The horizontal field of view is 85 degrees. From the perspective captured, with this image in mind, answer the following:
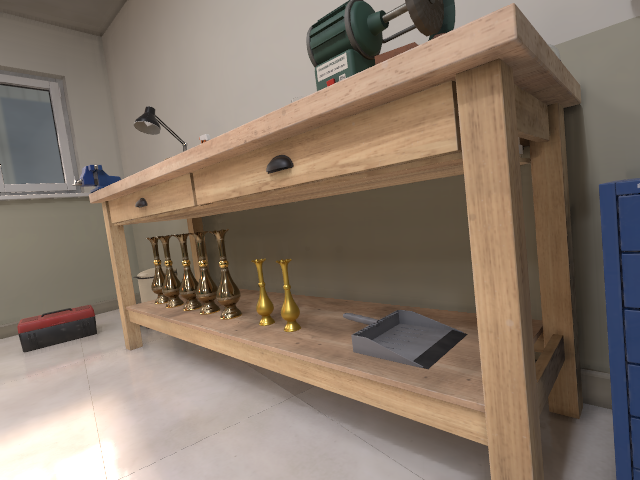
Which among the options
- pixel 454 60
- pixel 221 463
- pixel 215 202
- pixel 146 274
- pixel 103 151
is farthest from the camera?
pixel 103 151

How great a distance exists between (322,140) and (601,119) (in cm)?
72.9

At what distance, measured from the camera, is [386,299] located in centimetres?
143.5

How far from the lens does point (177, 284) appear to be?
1.785 meters

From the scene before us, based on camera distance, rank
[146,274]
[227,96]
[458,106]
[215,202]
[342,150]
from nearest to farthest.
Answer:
[458,106]
[342,150]
[215,202]
[227,96]
[146,274]

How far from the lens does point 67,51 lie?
2.923 m

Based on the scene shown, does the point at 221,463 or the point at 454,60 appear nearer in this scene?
the point at 454,60

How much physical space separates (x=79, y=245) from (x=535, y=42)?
3361mm

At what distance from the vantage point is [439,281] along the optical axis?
126.8 cm

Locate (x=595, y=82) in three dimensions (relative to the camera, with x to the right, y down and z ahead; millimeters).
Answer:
(707, -404, 903)

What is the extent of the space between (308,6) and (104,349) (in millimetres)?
2082

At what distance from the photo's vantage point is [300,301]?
158.0 cm

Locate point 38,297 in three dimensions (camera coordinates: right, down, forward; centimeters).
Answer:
(-218.2, 44.6, 272.9)

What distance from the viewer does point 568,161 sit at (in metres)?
0.964

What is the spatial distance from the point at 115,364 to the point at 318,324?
47.31 inches

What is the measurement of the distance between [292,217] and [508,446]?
1318 mm

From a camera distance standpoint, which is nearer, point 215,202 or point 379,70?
point 379,70

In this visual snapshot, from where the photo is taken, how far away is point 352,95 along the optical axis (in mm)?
672

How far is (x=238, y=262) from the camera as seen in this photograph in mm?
2132

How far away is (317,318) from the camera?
1.293 m

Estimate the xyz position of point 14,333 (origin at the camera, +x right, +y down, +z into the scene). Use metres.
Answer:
(-2.264, 0.693, 2.609)

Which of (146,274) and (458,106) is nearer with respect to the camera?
(458,106)

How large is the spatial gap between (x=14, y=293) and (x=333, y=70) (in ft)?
9.881
